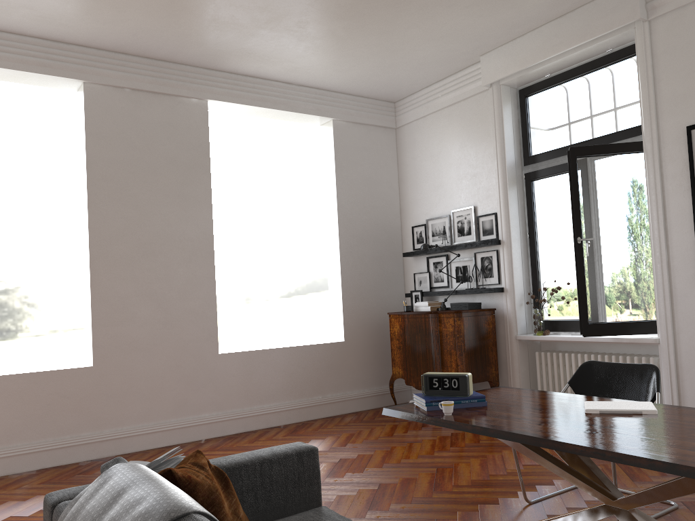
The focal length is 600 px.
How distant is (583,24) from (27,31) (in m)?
5.13

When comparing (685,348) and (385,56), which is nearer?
(685,348)

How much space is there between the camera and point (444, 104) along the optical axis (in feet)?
23.9

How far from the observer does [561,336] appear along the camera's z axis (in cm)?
598

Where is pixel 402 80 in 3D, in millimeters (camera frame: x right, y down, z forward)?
(660, -2334, 7266)

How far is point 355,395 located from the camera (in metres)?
7.44

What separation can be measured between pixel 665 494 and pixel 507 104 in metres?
5.01

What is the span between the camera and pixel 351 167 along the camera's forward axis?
766 cm

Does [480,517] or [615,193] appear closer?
[480,517]

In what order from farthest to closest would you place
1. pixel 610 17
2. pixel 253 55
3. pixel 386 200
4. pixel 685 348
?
pixel 386 200, pixel 253 55, pixel 610 17, pixel 685 348

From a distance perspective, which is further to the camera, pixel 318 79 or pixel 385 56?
pixel 318 79

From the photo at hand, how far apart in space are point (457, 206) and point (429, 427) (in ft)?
8.53

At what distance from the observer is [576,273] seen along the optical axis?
18.1 feet

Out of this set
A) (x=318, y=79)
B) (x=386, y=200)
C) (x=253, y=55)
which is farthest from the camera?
(x=386, y=200)

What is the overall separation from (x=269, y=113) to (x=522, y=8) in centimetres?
306

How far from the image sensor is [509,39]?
20.5ft

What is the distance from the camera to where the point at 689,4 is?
4947 mm

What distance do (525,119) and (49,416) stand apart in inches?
225

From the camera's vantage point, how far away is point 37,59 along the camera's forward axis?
5635 millimetres

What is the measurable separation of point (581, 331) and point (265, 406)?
11.3ft

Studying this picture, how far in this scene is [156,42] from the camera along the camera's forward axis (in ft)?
19.3

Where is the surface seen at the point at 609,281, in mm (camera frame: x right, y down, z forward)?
(2383, 75, 5481)

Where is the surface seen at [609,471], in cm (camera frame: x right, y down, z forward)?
(195, 147, 447)
